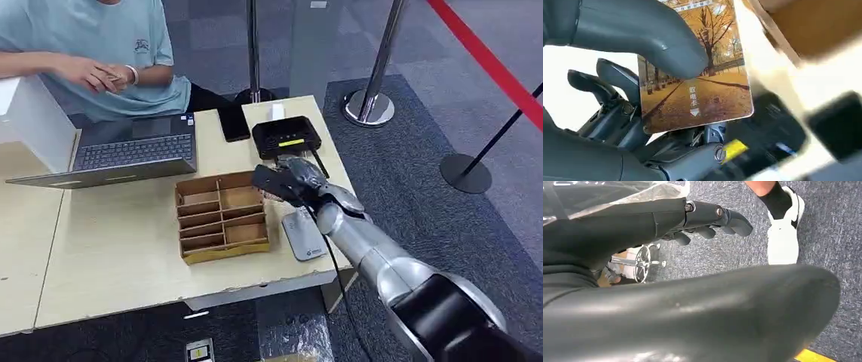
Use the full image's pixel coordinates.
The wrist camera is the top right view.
Along the viewing direction, how far away is point 772,112?

11.0 in

Along the viewing direction, how far away is point 731,30?

5.0 in

Along the viewing direction, how far away is point 827,110?

14.4 in

Along the viewing direction, how far away is point 734,30?

5.0 in

Along the viewing direction, how far away is point 760,128?

10.9 in

how far is it point 772,112 to point 760,128

0.9 in

distance point 827,110 and point 734,30

11.6 in

